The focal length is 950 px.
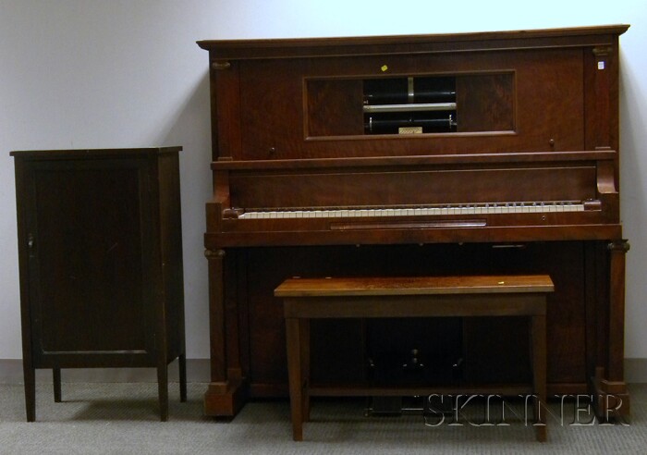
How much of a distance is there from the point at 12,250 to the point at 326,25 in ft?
6.11

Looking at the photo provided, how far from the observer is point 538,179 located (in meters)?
3.77

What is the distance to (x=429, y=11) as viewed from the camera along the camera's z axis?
13.9ft

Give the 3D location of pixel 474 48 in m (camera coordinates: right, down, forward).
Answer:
(0.61, -0.72, 3.84)

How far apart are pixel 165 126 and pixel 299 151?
0.82 metres

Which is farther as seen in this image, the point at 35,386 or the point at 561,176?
the point at 35,386

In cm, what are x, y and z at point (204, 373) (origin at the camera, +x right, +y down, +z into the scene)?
(-56, 69, 451)

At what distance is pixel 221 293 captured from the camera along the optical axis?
3826mm

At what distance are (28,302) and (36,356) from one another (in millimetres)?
229

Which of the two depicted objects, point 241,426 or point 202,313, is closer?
point 241,426

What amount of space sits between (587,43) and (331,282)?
4.59 feet

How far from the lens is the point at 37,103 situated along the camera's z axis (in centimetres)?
452

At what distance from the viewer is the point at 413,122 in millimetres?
3941

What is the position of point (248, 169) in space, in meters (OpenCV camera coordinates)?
(-0.31, -0.24, 3.87)

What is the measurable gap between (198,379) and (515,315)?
1.64m

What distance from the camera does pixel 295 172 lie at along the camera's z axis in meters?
3.86

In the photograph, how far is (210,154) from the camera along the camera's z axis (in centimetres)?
439

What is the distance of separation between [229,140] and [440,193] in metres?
0.90

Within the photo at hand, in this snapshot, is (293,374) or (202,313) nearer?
(293,374)

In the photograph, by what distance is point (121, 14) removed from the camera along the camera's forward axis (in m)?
4.43

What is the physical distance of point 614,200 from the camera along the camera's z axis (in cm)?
358
